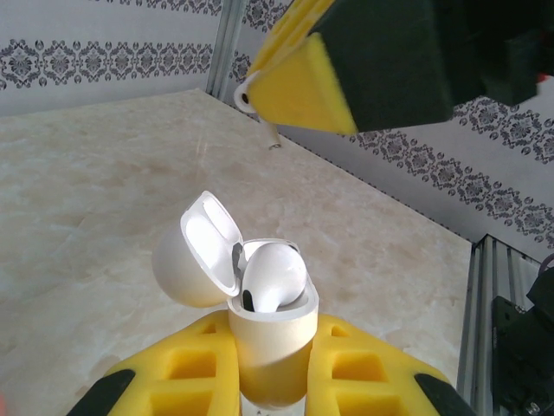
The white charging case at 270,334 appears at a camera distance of 7.1 centimetres.
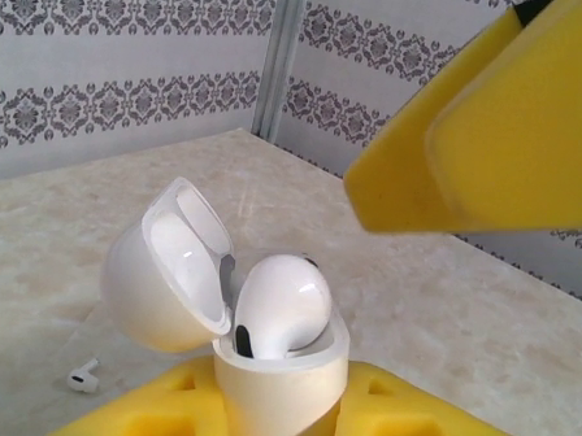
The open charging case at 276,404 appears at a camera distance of 7.2 centimetres.
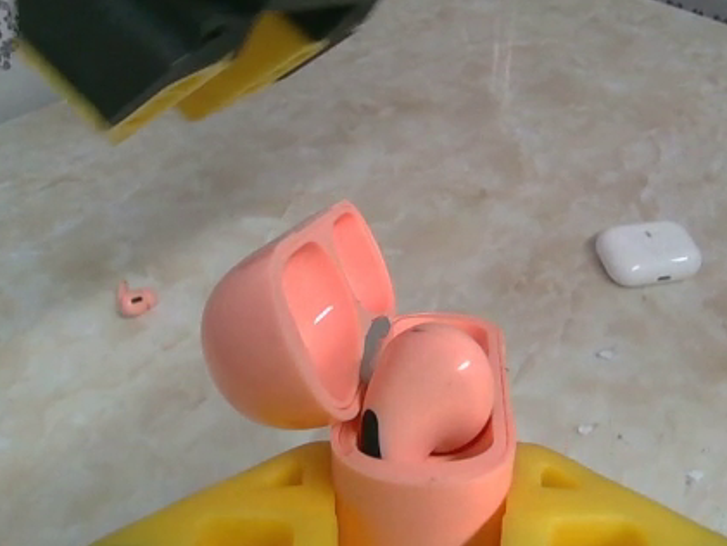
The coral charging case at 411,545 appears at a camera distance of 7.2 centimetres.
